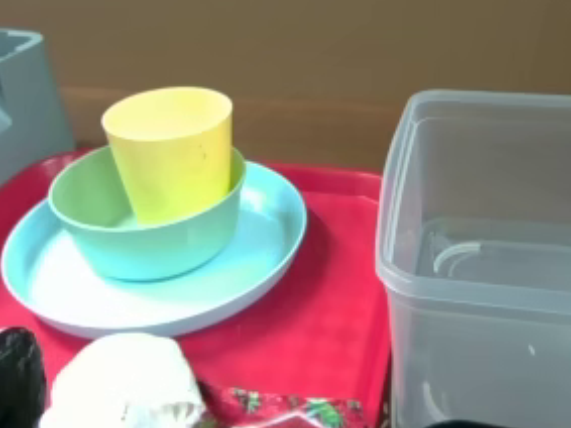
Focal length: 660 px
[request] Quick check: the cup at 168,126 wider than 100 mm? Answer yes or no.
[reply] no
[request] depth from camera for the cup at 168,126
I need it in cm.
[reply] 39.1 cm
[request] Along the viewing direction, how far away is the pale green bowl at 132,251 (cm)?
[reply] 36.1 cm
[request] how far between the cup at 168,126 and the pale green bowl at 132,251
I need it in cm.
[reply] 7.6 cm
